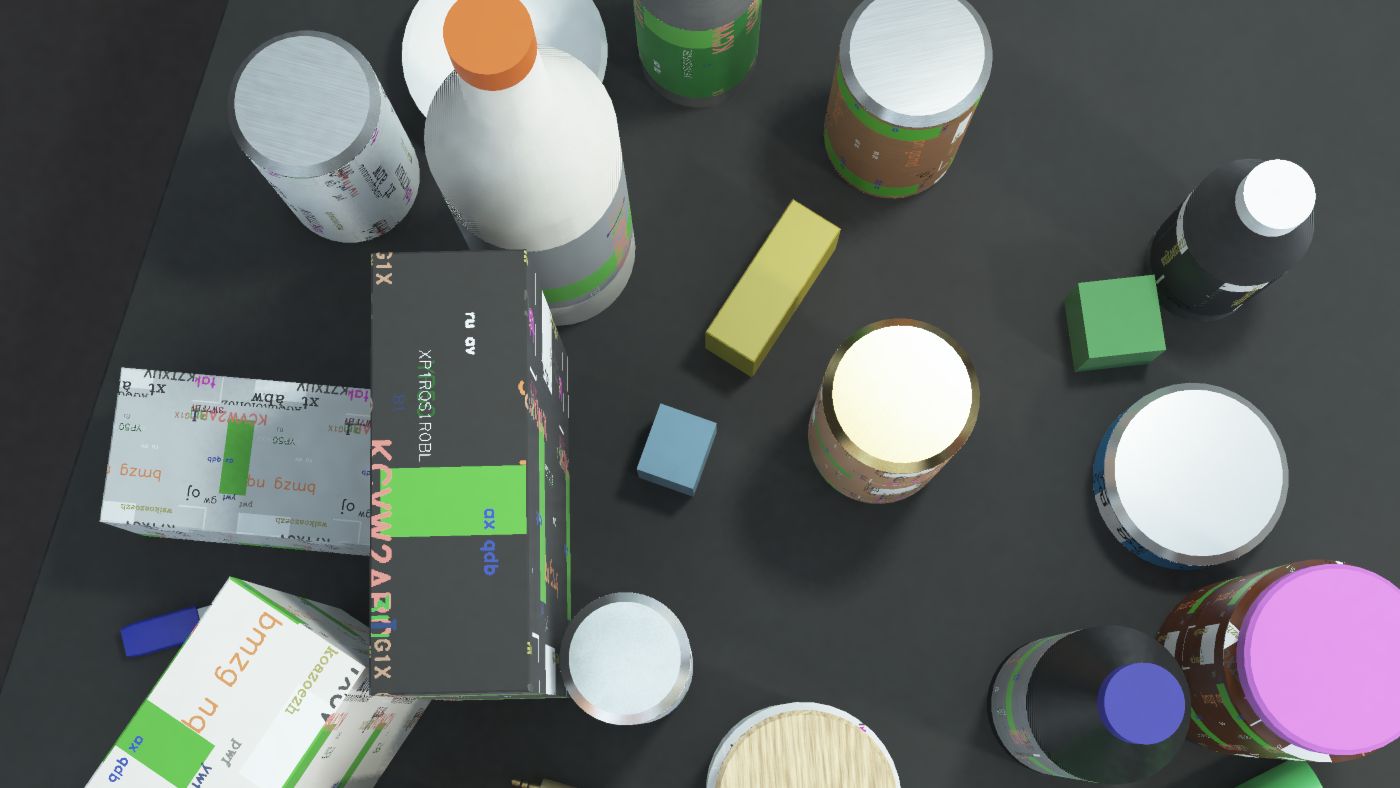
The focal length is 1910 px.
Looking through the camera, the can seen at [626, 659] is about 30.2 inches away.
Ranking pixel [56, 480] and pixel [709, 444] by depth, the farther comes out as pixel [56, 480].
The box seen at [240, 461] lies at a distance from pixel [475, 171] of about 8.2 inches.
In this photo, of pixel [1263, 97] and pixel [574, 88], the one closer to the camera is pixel [574, 88].
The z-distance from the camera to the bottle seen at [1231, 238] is 32.4 inches.
